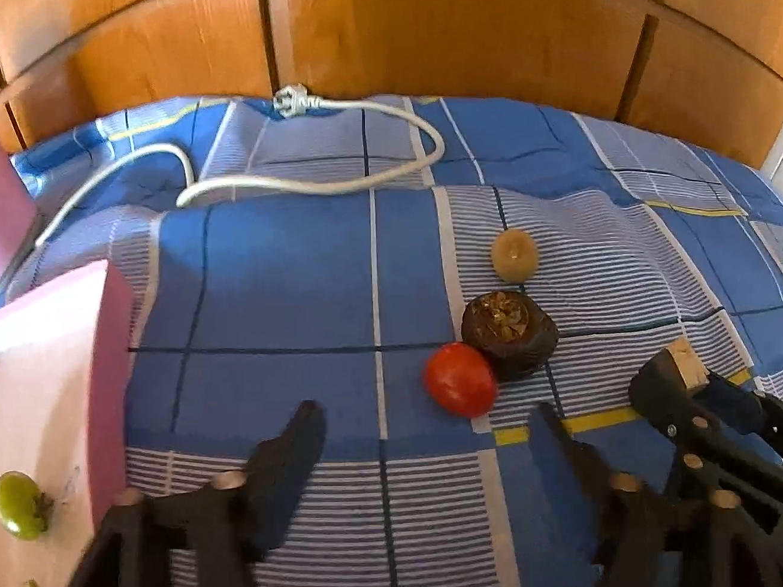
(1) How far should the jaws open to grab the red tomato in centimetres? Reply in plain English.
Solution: Around 3.1 centimeters across.
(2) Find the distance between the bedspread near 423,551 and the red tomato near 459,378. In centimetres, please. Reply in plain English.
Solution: Roughly 6.7 centimeters in a straight line.
